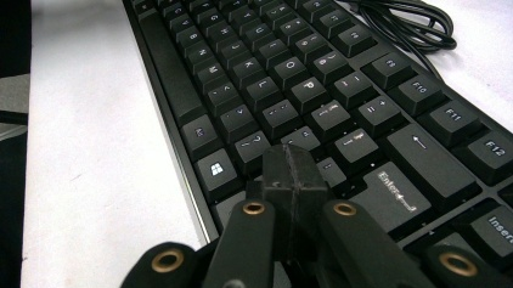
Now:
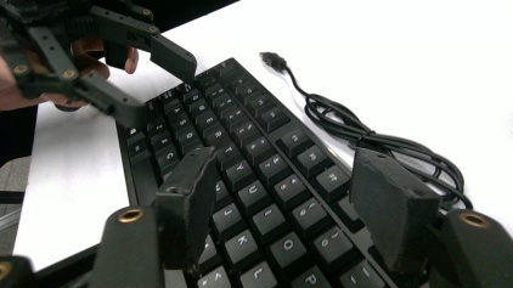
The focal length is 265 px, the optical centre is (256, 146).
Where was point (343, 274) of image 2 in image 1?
[337, 81]
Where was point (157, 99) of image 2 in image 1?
out of view
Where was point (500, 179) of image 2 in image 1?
[486, 30]
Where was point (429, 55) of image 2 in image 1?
out of view
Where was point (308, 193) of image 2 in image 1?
[310, 32]
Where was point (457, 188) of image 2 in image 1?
[446, 33]
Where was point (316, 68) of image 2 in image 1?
out of view
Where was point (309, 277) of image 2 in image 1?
[307, 84]
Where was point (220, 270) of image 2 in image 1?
[228, 85]
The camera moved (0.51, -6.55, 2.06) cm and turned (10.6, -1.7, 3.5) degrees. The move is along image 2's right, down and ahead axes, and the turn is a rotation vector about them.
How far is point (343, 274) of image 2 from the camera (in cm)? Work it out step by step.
In image 1: (337, 81)
Lens distortion: small
Corrected for the turn = (337, 81) rotated by (-10.6, 1.7, -3.5) degrees = (341, 126)
Disparity in y = 126 − 274 = -148 px
Pixels from centre = 126 − 146 = -20 px
Depth = (focal length × move down − pixels from centre × move ahead) / disparity = (265 × (-6.55) − (-20) × 2.06) / (-148) = (-1735.75 − (-41.2)) / (-148) = -1694.55 / (-148) = 11.4 cm
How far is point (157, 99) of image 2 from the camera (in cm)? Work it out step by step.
In image 1: out of view, so can't triangulate
Estimated depth ≈ 24.6 cm
